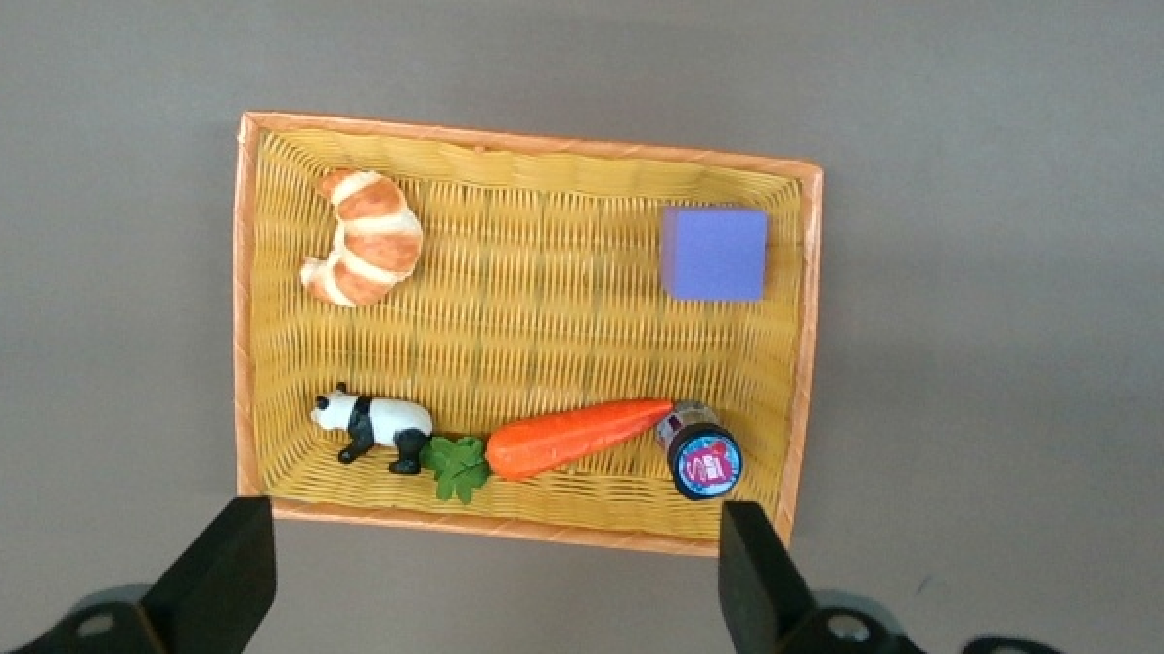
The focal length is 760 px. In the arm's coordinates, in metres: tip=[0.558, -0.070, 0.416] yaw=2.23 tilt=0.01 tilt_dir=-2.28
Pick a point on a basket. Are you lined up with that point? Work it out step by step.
Basket: at (535, 308)
Spot straight below the gripper: (532, 299)
Offset right in the image ~ 0.001 m
Offset up in the image ~ -0.007 m
Image right, in the arm's axes = (cos(yaw), sin(yaw)) = (cos(2.23), sin(2.23)) = (-0.612, 0.790)
Image up, in the arm's axes = (-sin(yaw), cos(yaw)) = (-0.790, -0.612)
Move = offset right * image right + offset up * image up = 0.001 * (-0.612, 0.790) + (-0.007) * (-0.790, -0.612) = (0.005, 0.005) m
New position = tip + move = (0.558, -0.070) + (0.005, 0.005) = (0.563, -0.065) m
Distance to move = sqrt(0.005**2 + 0.005**2) = 0.007 m
Lined up (within 0.02 m)? 0.007 < 0.02, so yes
